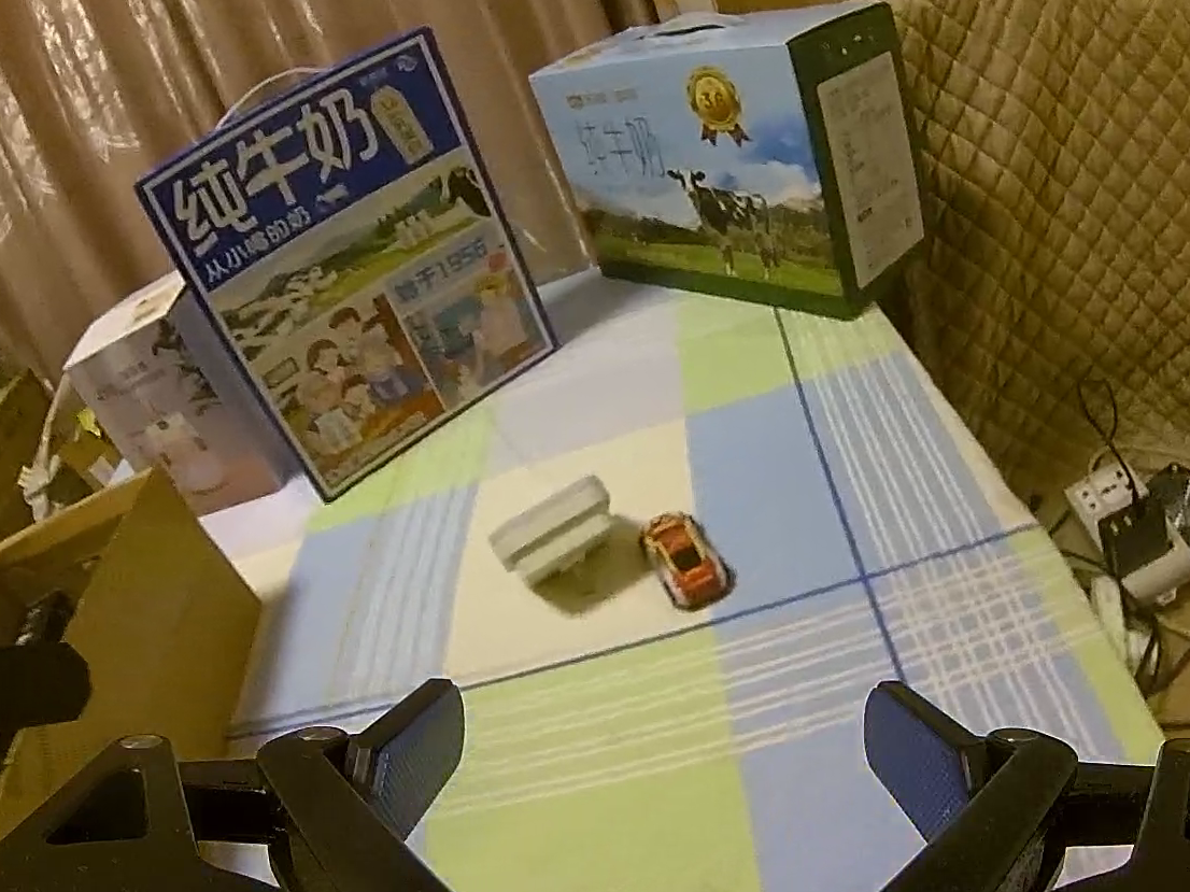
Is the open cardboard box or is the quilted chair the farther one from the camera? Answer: the quilted chair
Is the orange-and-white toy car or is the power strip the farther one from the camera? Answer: the power strip
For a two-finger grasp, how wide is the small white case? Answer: approximately 1.4 inches
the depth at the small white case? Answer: approximately 15.6 inches
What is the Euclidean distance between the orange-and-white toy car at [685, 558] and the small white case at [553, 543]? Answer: approximately 2.6 inches
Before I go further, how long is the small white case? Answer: approximately 2.4 inches
